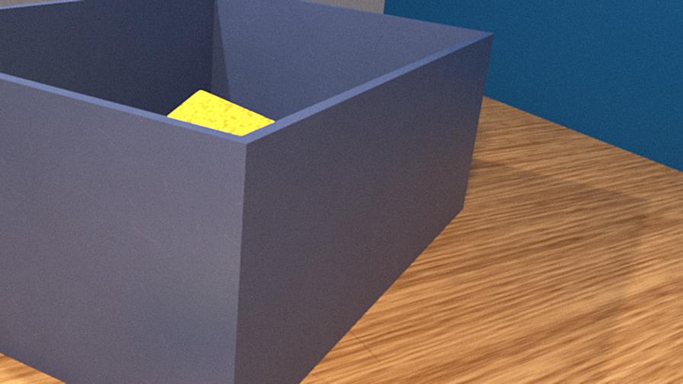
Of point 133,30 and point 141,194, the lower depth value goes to point 141,194.
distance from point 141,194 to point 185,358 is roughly 3.4 inches
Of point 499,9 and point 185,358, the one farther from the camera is point 499,9.
